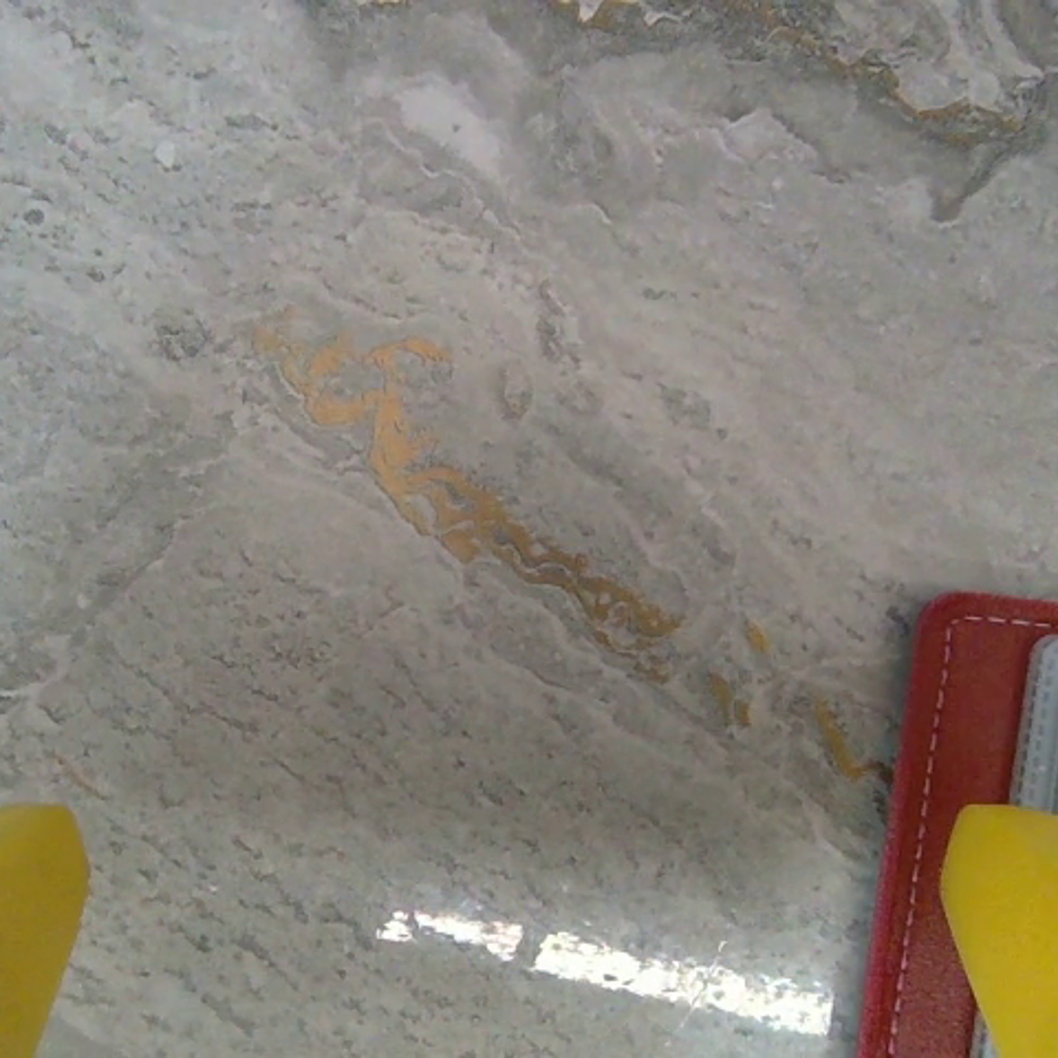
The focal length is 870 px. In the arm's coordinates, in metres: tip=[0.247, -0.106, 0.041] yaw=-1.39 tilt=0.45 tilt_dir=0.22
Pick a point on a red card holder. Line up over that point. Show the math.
Red card holder: at (977, 640)
Going straight down, the gripper lands at: (516, 780)
Error right in the image: about 0.063 m
Error up in the image: about 0.020 m
Image right, in the arm's axes = (cos(yaw), sin(yaw)) = (cos(-1.39), sin(-1.39)) = (0.180, -0.984)
Image up, in the arm's axes = (-sin(yaw), cos(yaw)) = (0.984, 0.180)
Move = error right * image right + error up * image up = 0.063 * (0.180, -0.984) + 0.020 * (0.984, 0.180) = (0.031, -0.058) m
Goal = tip + move = (0.247, -0.106) + (0.031, -0.058) = (0.278, -0.164) m
Length of the move = sqrt(0.031^2 + (-0.058)^2) = 0.066 m
Lined up already (within 0.02 m)? 0.066 >= 0.02, so no
